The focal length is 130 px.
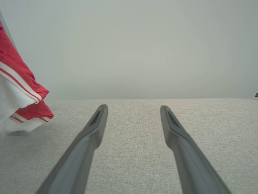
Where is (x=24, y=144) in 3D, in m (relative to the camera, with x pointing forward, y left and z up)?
(0.267, 0.217, -0.099)

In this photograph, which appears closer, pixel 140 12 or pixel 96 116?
pixel 96 116

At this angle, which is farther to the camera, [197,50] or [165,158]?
[197,50]

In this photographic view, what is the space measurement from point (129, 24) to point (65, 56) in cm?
31.9

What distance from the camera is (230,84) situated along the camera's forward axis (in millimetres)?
503

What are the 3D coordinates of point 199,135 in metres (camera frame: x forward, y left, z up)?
(0.261, -0.141, -0.076)

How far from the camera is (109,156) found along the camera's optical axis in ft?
0.750

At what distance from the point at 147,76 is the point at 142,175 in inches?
16.35

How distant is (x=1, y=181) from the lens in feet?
0.663

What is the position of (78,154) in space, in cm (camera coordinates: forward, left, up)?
(6.7, 2.6, -2.9)

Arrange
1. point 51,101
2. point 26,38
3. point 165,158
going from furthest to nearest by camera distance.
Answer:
point 26,38 > point 51,101 > point 165,158

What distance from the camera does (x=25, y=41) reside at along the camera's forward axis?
0.596 meters

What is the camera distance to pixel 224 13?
39.8 centimetres

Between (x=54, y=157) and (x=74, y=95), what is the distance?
494mm

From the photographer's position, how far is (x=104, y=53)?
54.6cm

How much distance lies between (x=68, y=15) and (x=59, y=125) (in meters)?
0.429

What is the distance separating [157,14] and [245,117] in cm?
39.4

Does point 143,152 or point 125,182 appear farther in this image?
point 143,152

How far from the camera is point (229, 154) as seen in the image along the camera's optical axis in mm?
221

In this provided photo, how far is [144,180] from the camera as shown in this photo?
19.3 cm

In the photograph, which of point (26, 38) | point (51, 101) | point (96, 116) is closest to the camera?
point (96, 116)

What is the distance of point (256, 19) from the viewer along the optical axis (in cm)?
38.7

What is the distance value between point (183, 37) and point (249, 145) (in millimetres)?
372
